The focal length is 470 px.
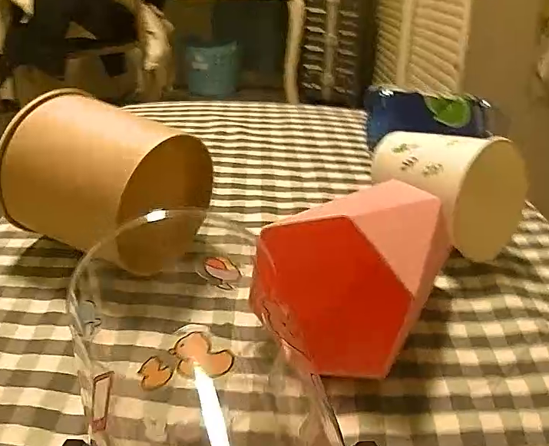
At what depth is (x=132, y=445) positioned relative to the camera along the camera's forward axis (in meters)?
0.088

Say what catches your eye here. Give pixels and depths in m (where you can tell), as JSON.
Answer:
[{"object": "pink faceted cup", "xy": [345, 287], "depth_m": 0.155}, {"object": "brown paper cup", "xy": [99, 180], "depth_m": 0.189}, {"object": "table", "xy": [506, 417], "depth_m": 0.158}, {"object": "clear glass cup", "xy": [206, 417]}, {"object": "white paper cup", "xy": [460, 187], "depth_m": 0.222}]

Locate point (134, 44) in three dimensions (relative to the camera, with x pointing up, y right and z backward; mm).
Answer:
(729, -521, -1732)

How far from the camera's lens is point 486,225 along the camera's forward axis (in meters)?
0.240

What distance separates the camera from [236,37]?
96.29 inches

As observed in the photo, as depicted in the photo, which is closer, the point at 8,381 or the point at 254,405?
the point at 254,405

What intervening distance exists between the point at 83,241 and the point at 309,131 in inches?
10.98

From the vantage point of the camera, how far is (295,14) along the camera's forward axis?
2.072 m

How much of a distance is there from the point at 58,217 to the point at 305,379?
148mm

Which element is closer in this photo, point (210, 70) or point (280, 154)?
point (280, 154)

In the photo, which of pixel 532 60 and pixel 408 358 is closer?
pixel 408 358

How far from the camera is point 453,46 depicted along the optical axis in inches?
50.90

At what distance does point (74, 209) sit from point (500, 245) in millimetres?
226

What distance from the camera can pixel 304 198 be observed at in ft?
1.011

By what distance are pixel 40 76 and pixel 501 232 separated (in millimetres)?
1871

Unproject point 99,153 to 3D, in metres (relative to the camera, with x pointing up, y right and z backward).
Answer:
(0.033, -0.074, -0.194)

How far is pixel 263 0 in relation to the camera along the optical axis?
7.495ft

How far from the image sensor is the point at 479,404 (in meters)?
0.164
